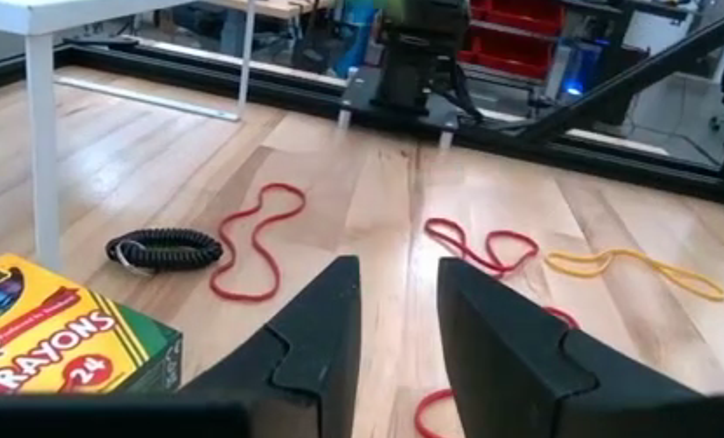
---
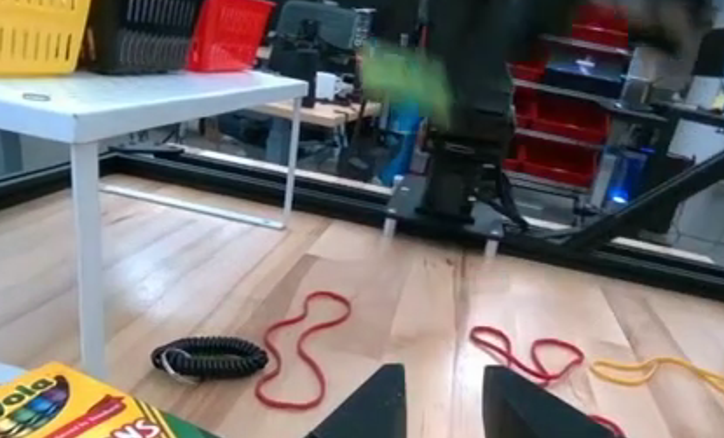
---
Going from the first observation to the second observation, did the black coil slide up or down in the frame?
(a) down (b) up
(a) down

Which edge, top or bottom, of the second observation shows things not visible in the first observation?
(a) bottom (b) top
(b) top

